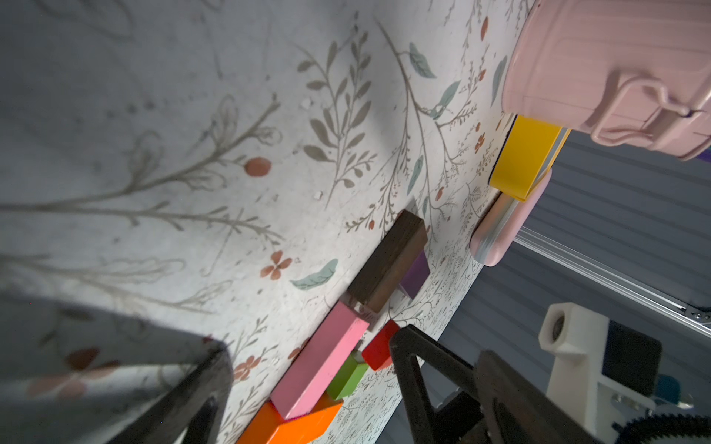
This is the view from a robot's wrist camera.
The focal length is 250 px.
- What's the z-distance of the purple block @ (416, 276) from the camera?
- Maybe 19.2 cm.
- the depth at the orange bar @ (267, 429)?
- About 12.8 cm from the camera.
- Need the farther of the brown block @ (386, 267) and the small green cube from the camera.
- The small green cube, it's more distant.
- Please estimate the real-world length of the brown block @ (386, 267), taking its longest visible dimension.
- About 5.9 cm.
